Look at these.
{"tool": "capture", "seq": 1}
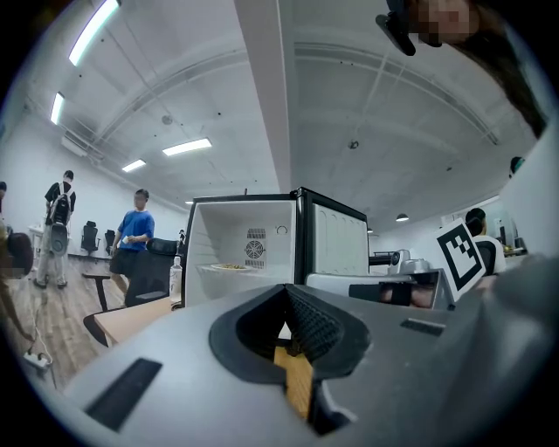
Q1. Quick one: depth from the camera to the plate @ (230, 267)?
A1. 0.41m.

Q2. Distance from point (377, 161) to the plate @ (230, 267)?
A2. 4.11m.

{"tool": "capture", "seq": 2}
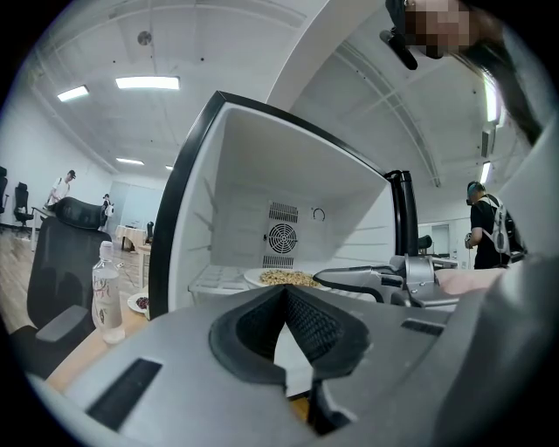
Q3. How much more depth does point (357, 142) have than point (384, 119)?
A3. 0.73m.

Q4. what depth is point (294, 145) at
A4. 0.20m.

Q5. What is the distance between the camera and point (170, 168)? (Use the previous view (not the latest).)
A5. 3.34m.

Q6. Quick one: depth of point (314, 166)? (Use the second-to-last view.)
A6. 3.39m.

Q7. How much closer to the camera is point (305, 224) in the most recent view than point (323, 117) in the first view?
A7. 1.70m.

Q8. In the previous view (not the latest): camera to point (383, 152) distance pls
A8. 2.57m.

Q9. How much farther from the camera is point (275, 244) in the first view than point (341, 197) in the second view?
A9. 0.21m.

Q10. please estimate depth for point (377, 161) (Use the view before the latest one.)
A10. 2.89m.

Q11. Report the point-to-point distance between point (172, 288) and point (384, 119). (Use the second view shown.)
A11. 3.49m.

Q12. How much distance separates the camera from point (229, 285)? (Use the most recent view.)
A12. 0.16m.

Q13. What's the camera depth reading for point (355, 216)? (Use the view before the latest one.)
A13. 0.50m.

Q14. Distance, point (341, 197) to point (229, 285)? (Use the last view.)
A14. 0.36m.

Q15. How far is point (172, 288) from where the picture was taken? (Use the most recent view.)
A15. 0.09m.

